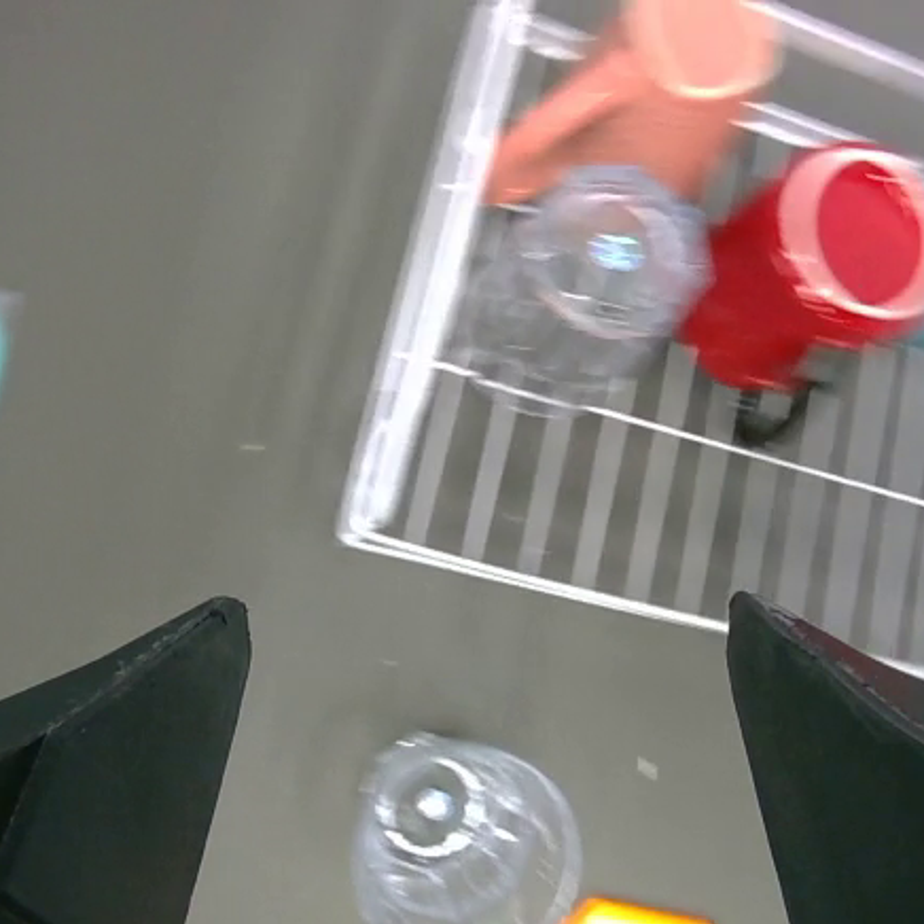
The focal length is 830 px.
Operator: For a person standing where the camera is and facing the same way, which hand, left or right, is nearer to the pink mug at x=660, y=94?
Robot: right
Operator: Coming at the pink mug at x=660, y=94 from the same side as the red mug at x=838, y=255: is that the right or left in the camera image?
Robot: right
